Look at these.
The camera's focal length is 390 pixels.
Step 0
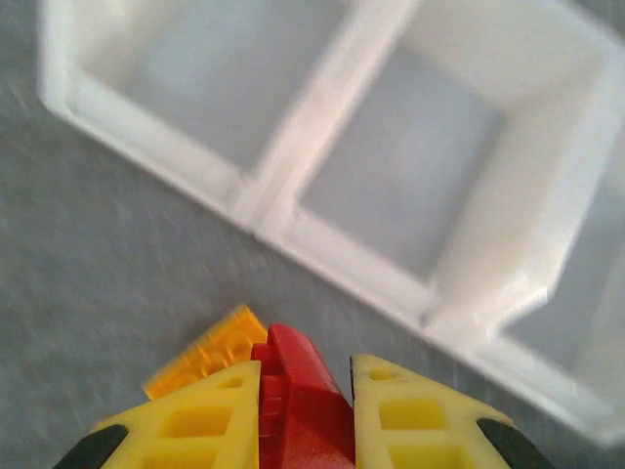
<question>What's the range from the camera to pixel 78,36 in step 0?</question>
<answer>About 176 mm</answer>
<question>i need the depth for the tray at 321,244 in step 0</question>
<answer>About 196 mm</answer>
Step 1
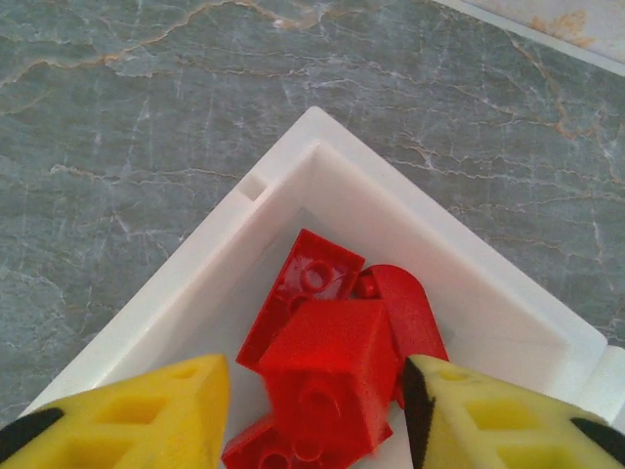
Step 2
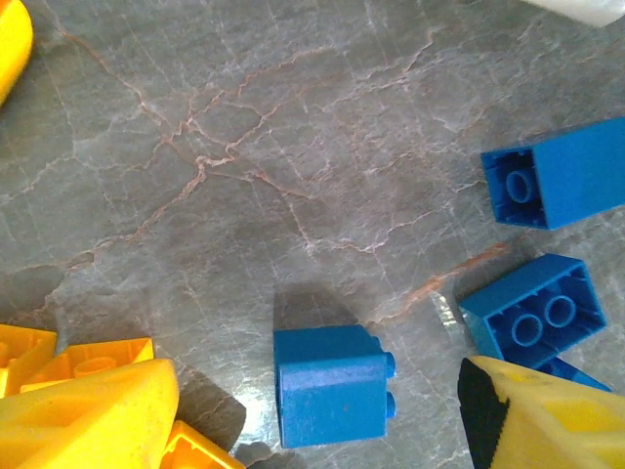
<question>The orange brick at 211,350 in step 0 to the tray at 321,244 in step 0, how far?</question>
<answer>About 78 mm</answer>
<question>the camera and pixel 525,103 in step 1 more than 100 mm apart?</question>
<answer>Yes</answer>
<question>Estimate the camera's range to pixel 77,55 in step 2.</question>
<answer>About 138 mm</answer>
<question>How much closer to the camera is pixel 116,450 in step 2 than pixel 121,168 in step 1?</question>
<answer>125 mm</answer>
